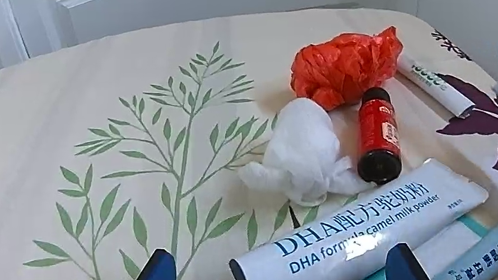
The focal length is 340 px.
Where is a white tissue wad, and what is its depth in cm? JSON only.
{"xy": [304, 167], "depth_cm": 15.1}
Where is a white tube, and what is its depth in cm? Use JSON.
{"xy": [292, 273], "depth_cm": 11.5}
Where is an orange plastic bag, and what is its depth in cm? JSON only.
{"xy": [332, 73], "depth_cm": 20.9}
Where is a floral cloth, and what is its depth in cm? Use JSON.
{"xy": [30, 190], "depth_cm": 18.4}
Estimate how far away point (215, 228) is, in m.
0.164
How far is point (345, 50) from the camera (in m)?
0.208
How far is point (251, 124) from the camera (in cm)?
22.2
